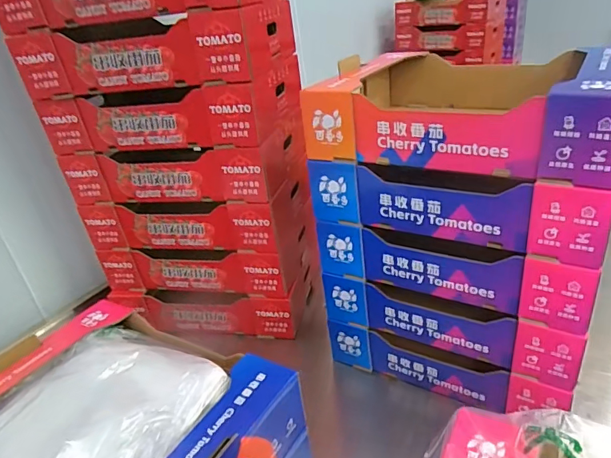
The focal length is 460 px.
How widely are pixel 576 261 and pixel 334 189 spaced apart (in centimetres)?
33.0

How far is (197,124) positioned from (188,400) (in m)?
0.43

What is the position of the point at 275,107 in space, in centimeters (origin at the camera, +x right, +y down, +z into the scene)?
(-5.3, -22.0, 83.0)

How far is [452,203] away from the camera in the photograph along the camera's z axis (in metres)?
0.59

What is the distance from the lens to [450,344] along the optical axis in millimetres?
705

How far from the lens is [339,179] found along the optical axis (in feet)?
2.17

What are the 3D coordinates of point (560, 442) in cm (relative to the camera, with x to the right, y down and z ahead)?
(25.1, 21.0, 43.6)

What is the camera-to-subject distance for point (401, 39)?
82.09 inches

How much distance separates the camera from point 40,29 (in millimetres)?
727

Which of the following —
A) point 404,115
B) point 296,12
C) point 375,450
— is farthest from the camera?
point 296,12

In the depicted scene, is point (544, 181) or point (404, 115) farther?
point (404, 115)

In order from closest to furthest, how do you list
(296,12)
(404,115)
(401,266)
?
1. (404,115)
2. (401,266)
3. (296,12)

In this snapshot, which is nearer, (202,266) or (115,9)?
(115,9)

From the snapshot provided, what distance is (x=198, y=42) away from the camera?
68.3 cm

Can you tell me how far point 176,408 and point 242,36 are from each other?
51.1cm

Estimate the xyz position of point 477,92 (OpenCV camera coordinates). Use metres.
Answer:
(0.293, -0.232, 0.765)

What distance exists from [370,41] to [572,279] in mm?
1823

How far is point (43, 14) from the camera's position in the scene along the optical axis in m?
0.72

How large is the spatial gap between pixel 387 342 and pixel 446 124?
394 millimetres

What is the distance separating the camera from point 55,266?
107.6 cm

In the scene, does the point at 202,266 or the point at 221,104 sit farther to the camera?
the point at 202,266

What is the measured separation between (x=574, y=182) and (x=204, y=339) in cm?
78.4

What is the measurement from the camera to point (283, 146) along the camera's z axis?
873 mm
